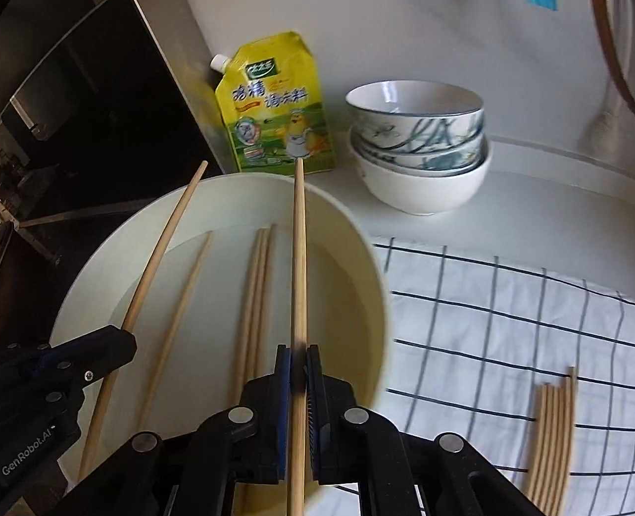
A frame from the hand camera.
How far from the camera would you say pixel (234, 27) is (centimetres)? Approximately 26 centimetres.
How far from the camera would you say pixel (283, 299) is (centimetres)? Approximately 23 centimetres.
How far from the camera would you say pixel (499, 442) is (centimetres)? Approximately 16 centimetres.
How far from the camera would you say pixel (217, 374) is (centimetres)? Approximately 21 centimetres.
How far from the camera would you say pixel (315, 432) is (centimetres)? Approximately 7 centimetres.
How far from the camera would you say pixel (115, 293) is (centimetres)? Approximately 27 centimetres.
